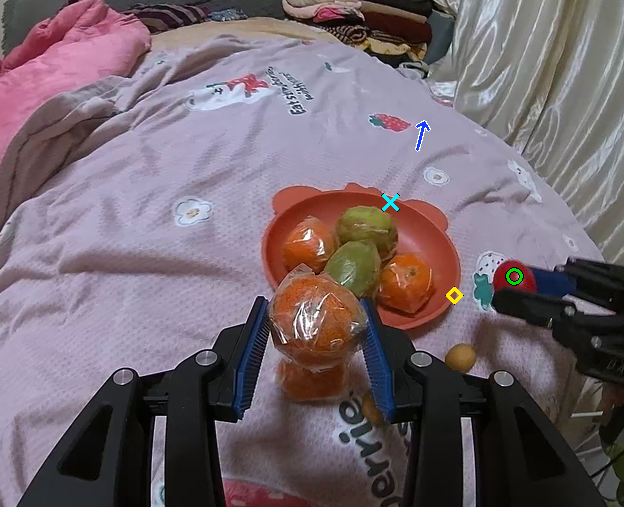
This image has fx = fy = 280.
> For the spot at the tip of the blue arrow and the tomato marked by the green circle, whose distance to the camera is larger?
the spot at the tip of the blue arrow
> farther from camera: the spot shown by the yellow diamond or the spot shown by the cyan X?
the spot shown by the cyan X
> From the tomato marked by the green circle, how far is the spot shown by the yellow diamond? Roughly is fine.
about 6cm
